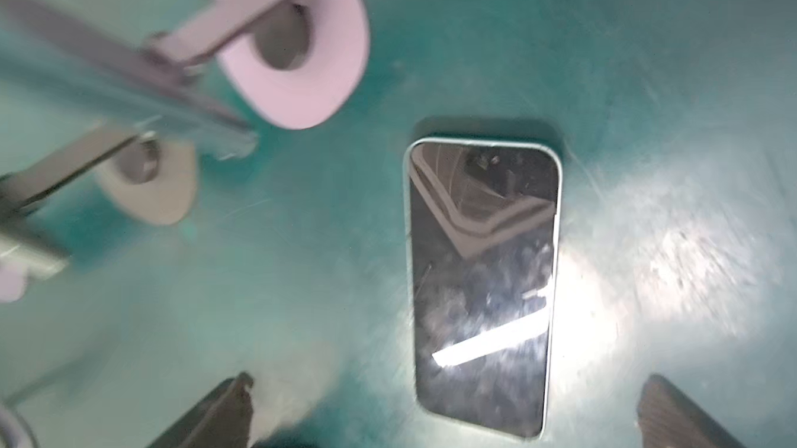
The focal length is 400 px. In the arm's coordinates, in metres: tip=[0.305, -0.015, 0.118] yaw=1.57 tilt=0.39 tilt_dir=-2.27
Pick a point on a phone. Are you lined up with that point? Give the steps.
Phone: pixel (481, 189)
Spot straight below the gripper: (506, 242)
Error right in the image ≈ -0.012 m
Error up in the image ≈ 0.024 m
Image right, in the arm's axes = (cos(yaw), sin(yaw)) = (cos(1.57), sin(1.57)) = (0.001, 1.000)
Image up, in the arm's axes = (-sin(yaw), cos(yaw)) = (-1.000, 0.001)
Move = error right × image right + error up × image up = -0.012 × (0.001, 1.000) + 0.024 × (-1.000, 0.001) = (-0.024, -0.012) m
Goal = tip + move = (0.305, -0.015) + (-0.024, -0.012) = (0.281, -0.027) m
Length of the move = √((-0.024)² + (-0.012)²) = 0.027 m
Lined up (within 0.02 m)? 0.027 ≥ 0.02, so no
